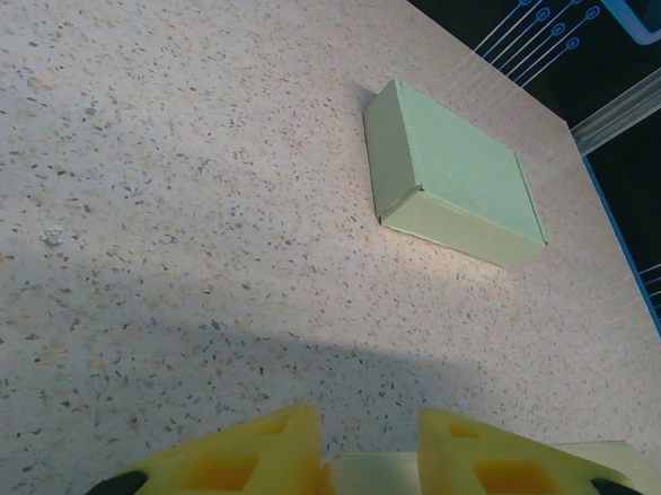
The side offset from the fingertips to the pale green box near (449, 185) works out to 5.5 centimeters to the right.
The pale green box appears at a camera distance of 30.2 centimeters.
